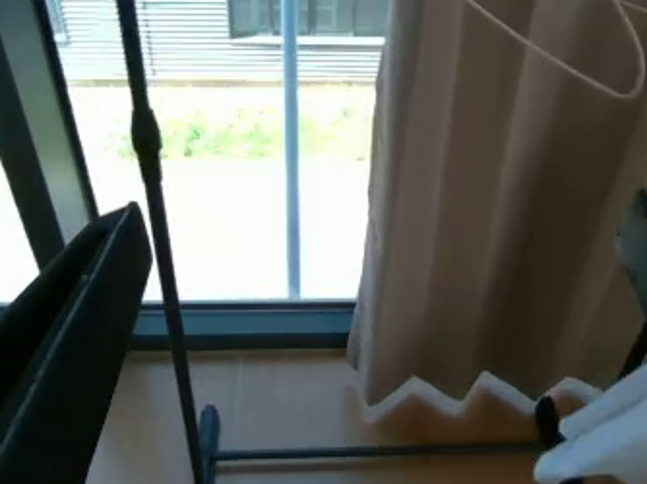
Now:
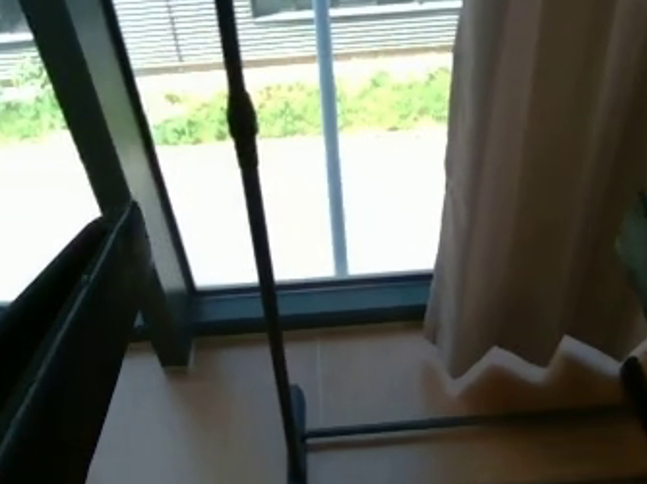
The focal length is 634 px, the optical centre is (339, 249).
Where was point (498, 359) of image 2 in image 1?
[417, 389]
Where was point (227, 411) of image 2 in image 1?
[142, 428]
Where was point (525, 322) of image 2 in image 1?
[443, 355]
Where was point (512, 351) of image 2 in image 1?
[430, 382]
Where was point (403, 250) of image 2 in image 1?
[333, 278]
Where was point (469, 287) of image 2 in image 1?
[387, 315]
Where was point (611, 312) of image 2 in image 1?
[526, 351]
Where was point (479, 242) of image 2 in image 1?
[396, 274]
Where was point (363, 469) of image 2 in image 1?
out of view
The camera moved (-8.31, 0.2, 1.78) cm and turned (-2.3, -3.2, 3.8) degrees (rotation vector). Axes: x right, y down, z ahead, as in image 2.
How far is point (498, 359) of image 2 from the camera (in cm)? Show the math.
Match in image 1: (417, 389)
Lens distortion: small
With the camera's turn undone = (417, 389) rotated by (2.3, 3.2, -3.8) degrees = (461, 357)
Disparity in x = 461 - 498 = -37 px
Pixels from centre = 461 - 339 = 122 px
Depth = (focal length × move right - pixels from centre × move ahead) / disparity = (634 × (-8.31) - 122 × 1.78) / (-37) = (-5268.54 - 217.16) / (-37) = -5485.7 / (-37) = 148.3 cm
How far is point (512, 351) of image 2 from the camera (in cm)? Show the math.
Match in image 1: (430, 382)
Lens distortion: small
With the camera's turn undone = (430, 382) rotated by (2.3, 3.2, -3.8) degrees = (473, 349)
Disparity in x = 473 - 512 = -39 px
Pixels from centre = 473 - 339 = 134 px
Depth = (focal length × move right - pixels from centre × move ahead) / disparity = (634 × (-8.31) - 134 × 1.78) / (-39) = (-5268.54 - 238.52) / (-39) = -5507.06 / (-39) = 141.2 cm
